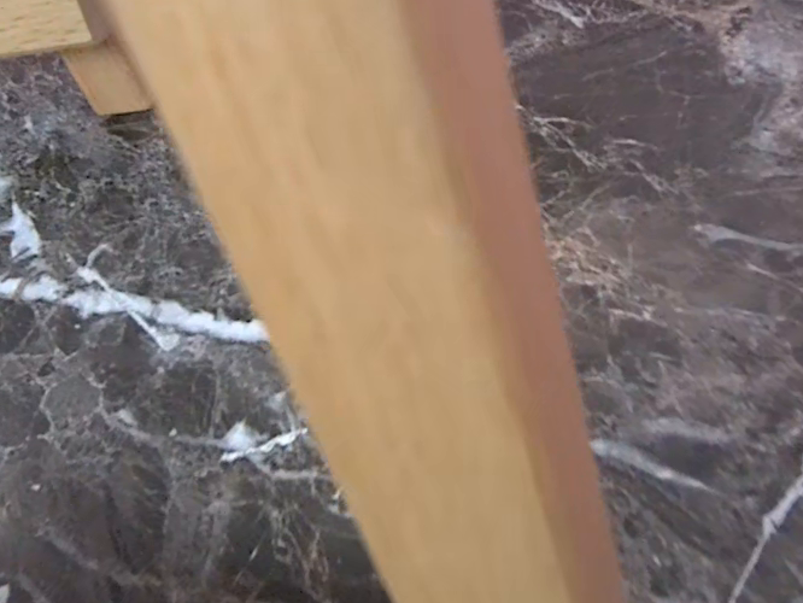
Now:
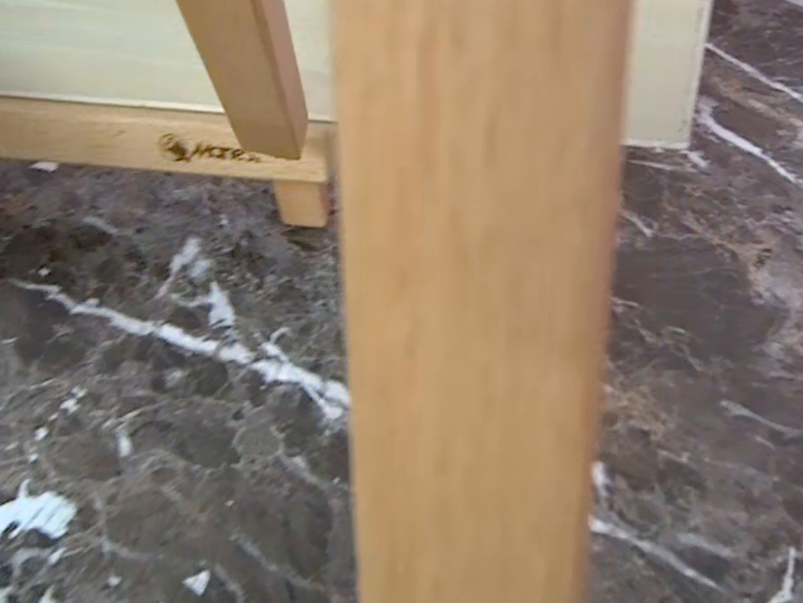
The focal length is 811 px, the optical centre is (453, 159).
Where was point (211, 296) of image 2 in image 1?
[12, 221]
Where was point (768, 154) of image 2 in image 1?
out of view
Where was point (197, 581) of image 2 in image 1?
out of view
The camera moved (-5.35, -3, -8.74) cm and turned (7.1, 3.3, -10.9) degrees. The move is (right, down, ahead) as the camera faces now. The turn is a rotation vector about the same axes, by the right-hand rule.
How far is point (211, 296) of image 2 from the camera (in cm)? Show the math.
Match in image 1: (12, 221)
Lens distortion: small, but non-square pixels can throw off triangulation
Depth by eye ≈ 31.9 cm
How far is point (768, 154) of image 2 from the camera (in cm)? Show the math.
Match in image 1: out of view, so can't triangulate
Depth by eye ≈ 36.3 cm
